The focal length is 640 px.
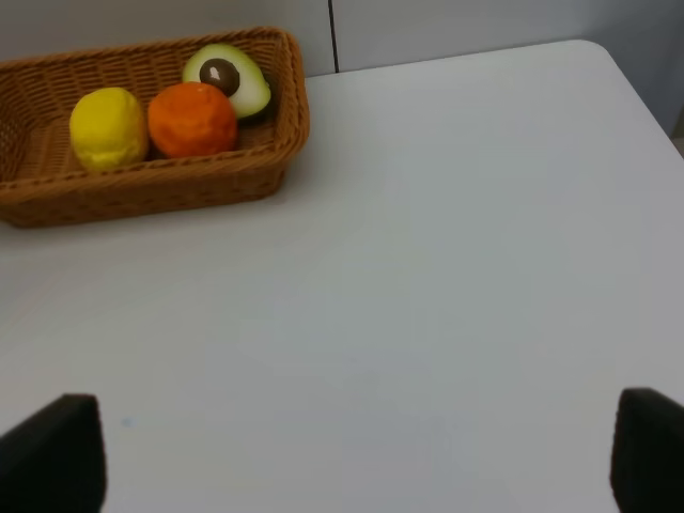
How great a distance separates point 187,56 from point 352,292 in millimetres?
295

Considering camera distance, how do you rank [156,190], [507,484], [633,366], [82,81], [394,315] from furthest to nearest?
[82,81] > [156,190] > [394,315] > [633,366] > [507,484]

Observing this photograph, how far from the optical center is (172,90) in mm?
529

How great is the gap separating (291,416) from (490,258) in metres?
0.190

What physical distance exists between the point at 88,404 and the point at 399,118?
0.536 meters

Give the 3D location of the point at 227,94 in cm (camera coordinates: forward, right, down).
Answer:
(55.0, -9.6, -14.2)

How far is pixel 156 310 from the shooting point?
0.482m

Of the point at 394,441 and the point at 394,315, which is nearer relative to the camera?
the point at 394,441

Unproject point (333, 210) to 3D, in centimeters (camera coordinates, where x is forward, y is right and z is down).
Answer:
(53.6, -0.5, -4.3)

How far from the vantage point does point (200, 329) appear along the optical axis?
1.530 ft

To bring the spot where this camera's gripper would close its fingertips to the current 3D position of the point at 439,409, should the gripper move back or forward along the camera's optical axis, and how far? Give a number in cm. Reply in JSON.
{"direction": "forward", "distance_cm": 28.7}

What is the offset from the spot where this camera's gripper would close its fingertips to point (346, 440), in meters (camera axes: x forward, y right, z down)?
(0.278, -0.001, 0.080)

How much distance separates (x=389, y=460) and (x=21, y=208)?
342 millimetres

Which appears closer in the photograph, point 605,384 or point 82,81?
point 605,384

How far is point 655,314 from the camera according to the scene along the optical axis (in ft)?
1.440

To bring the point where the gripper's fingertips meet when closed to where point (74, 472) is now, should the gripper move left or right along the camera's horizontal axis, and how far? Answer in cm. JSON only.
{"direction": "left", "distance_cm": 4.7}

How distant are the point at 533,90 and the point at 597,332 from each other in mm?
282

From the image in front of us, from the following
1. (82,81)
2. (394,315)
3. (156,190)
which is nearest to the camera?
(394,315)

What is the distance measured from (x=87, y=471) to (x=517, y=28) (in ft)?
2.113

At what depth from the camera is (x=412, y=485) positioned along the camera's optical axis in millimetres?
376

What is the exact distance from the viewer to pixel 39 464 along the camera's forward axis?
0.301ft

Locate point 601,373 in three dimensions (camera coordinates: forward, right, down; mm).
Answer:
(413, 166, 71)

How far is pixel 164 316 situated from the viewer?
1.567ft

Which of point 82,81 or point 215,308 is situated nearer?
point 215,308

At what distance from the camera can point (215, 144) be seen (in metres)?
0.526

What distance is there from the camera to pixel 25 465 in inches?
3.48

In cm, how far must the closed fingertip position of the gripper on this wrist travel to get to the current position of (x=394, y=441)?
28.8
